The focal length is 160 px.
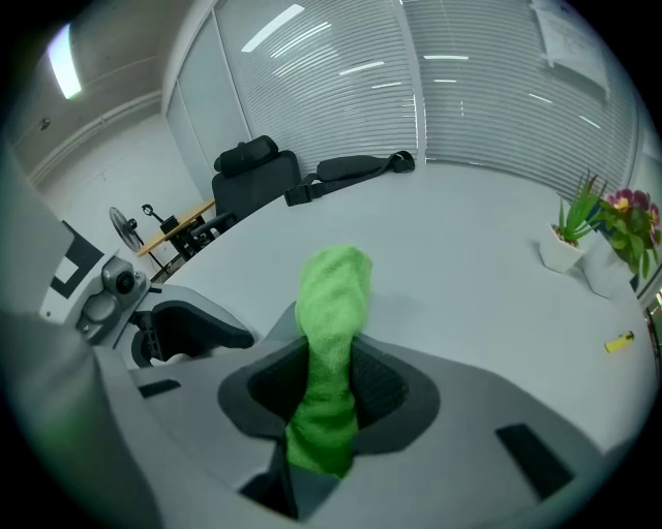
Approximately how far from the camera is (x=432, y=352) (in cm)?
9.9

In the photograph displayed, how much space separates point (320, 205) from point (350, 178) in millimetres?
189

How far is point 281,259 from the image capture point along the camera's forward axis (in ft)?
0.772

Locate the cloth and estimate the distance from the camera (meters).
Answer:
[332,340], 0.095 meters

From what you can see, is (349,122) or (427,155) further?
(349,122)

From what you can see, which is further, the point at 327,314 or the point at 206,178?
the point at 206,178

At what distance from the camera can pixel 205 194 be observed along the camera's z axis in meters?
2.061

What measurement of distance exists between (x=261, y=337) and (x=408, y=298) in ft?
0.499

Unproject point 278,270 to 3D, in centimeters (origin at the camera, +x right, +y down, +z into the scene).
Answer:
(-7.3, 1.3, 21.8)

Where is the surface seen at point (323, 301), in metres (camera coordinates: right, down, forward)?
(-0.004, 0.028, 0.106)

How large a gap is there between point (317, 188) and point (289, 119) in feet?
2.321

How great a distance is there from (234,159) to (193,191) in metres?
2.398

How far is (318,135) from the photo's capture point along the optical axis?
27.79 inches

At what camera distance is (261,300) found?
7.15 inches

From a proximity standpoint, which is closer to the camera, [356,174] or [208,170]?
[356,174]

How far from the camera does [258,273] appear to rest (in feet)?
0.734

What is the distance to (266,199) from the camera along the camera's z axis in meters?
0.871

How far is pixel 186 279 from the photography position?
26.3 centimetres
